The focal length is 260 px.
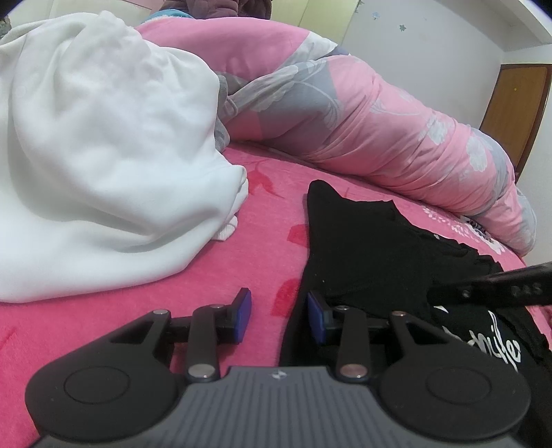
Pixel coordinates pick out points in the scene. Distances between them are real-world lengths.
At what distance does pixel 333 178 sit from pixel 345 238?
21.6cm

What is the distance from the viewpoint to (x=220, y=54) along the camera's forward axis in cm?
31.6

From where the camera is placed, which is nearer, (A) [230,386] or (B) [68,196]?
(A) [230,386]

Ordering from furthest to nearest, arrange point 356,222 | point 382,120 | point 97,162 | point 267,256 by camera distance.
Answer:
1. point 382,120
2. point 356,222
3. point 267,256
4. point 97,162

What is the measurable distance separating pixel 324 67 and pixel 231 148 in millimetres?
206

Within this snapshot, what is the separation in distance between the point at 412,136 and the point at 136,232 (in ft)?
1.517

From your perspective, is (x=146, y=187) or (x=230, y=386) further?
(x=146, y=187)

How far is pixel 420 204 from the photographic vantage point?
1.632 feet

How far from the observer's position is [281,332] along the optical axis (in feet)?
0.464

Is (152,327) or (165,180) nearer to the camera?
(152,327)

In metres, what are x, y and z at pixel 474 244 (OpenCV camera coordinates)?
(0.436, 0.019, 0.447)

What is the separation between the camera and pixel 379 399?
0.050 meters

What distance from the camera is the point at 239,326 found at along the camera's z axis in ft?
0.330

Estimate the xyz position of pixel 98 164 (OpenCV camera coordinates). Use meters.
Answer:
(-0.110, -0.044, 0.126)

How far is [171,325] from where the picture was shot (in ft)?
0.294

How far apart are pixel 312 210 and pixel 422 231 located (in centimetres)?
18.4

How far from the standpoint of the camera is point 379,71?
72.40 inches

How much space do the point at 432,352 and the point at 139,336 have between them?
3.88 inches

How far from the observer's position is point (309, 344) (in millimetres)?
130

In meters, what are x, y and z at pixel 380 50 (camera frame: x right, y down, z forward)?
(0.923, -1.677, 1.733)

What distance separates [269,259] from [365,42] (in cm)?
245.4

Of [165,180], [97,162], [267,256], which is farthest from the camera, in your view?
[267,256]

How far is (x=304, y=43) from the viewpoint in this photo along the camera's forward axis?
34.5 cm
